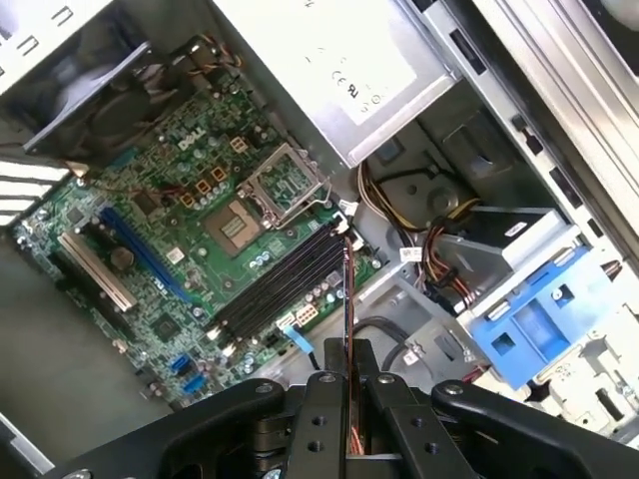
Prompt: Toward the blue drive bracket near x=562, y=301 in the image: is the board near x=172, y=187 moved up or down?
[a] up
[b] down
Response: b

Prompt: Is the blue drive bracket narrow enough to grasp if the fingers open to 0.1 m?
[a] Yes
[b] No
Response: a

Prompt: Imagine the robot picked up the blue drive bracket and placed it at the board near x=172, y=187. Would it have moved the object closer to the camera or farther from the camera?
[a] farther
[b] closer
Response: a

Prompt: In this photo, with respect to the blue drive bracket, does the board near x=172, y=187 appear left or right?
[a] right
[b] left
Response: b

